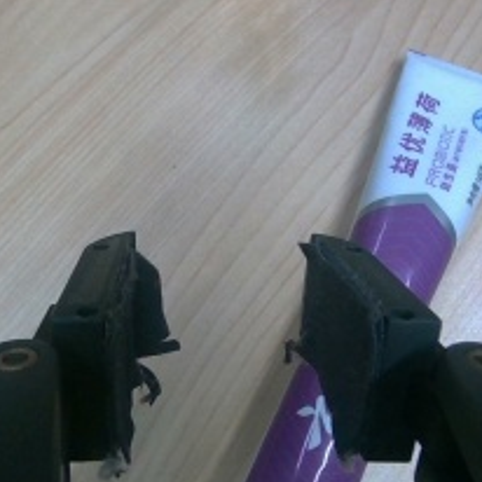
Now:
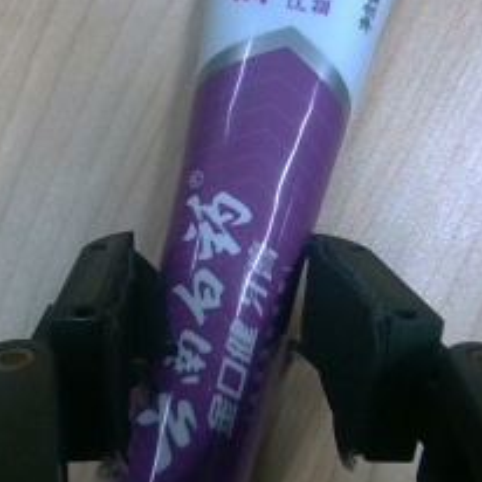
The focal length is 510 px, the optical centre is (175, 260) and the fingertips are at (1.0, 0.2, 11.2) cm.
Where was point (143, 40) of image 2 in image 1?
[310, 192]
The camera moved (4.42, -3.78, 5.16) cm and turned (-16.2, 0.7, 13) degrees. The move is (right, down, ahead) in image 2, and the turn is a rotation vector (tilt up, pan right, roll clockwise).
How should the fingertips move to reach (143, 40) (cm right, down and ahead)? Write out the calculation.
In image 1: (310, 192)
Lens distortion: small
Corrected for the turn = (310, 192) rotated by (16.2, -0.7, -13) degrees = (278, 5)
Parallax in x = 278 - 143 = 135 px
Pixels from centre = 278 - 175 = 103 px
Depth = (focal length * move right - pixels from centre * move ahead) / parallax = (510 * 4.42 - 103 * 5.16) / 135 = (2254.2 - 531.48) / 135 = 1722.72 / 135 = 12.8 cm
Right of the camera = (x - centre x) * depth / focal length = (143 - 175) * 12.8 / 510 = -0.8 cm
Down from the camera = (y - centre y) * depth / focal length = (40 - 260) * 12.8 / 510 = -5.5 cm
From the fingertips = (right, down, depth) - fingertips = (-0.8, -5.5, 12.8) - (1.0, 0.2, 11.2) = (-1.8, -5.7, 1.6) cm
Would closing now pinch that exact spot? no
